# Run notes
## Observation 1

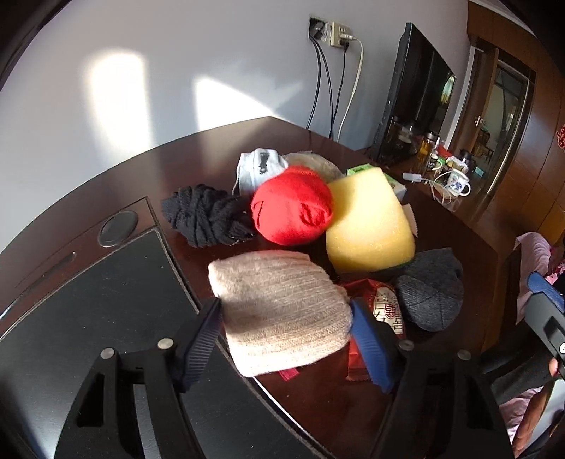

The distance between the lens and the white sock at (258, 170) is 218 mm.
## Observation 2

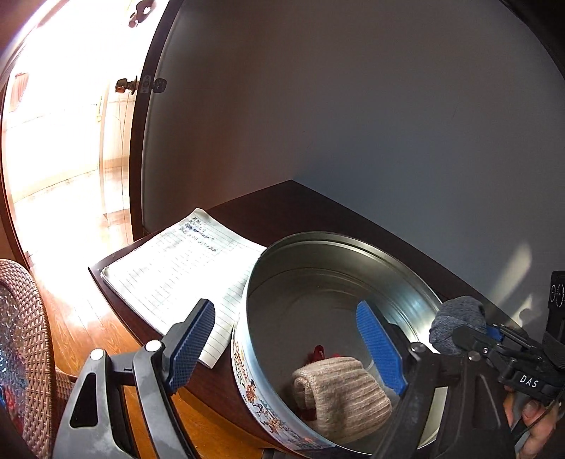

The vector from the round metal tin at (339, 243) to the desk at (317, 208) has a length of 274 mm.
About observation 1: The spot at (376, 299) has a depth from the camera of 134 mm.
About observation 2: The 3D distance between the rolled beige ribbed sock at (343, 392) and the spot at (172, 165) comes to 1104 mm.
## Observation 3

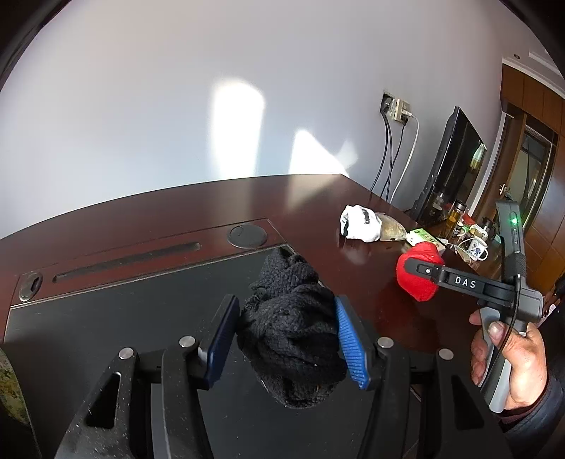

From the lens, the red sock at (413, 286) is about 238 mm away.
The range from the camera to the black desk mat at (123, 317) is 174 mm.
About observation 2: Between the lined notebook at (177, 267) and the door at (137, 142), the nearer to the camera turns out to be the lined notebook.
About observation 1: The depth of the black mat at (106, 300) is 146 mm.
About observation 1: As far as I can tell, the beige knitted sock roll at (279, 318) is 106 mm from the camera.
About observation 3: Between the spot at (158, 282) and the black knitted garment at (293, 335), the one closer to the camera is the black knitted garment at (293, 335).
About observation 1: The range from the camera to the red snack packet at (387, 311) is 130 mm.
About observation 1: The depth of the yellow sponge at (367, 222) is 167 mm.
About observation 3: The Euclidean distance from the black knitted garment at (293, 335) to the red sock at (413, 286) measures 219 mm.
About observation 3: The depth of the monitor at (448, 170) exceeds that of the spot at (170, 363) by 594 mm.
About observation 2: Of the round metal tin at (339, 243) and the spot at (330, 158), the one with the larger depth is the spot at (330, 158).
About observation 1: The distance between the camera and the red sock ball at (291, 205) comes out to 157 mm.
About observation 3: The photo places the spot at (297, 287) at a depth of 113 mm.
